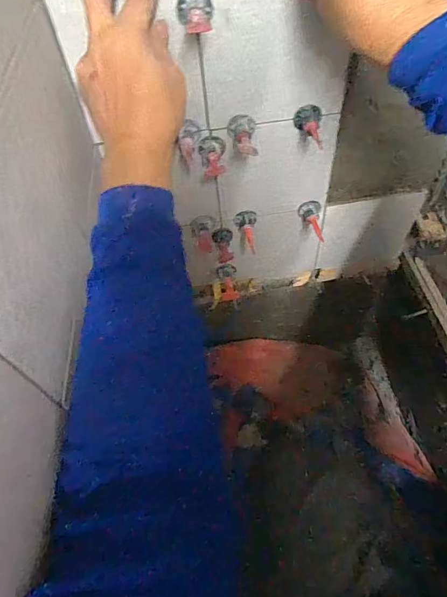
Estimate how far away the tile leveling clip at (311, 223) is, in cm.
55.2
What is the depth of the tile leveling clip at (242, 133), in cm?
43.4
